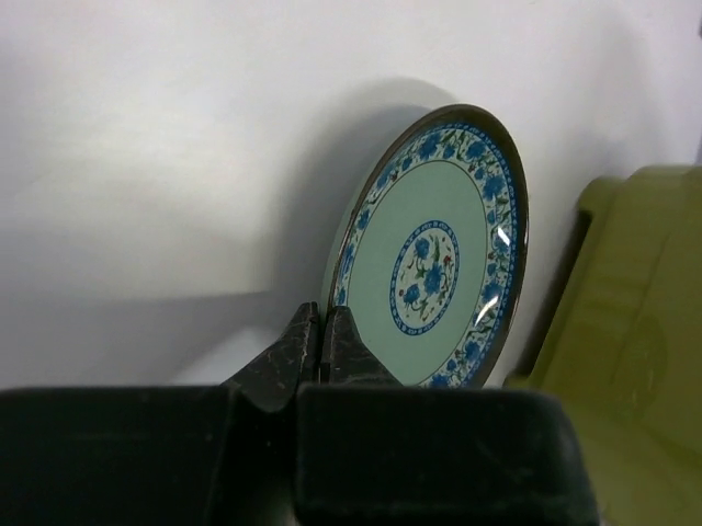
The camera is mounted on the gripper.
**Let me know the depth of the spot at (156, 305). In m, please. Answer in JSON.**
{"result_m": 0.125}

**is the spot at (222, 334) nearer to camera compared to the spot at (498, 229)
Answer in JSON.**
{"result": true}

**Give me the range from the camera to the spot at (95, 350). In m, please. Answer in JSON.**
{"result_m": 0.116}

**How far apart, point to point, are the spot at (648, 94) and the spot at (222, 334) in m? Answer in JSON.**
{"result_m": 0.390}

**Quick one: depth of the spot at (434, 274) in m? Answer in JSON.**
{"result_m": 0.198}

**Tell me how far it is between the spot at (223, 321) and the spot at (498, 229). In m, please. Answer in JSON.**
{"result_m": 0.147}

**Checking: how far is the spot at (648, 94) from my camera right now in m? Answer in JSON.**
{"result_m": 0.346}

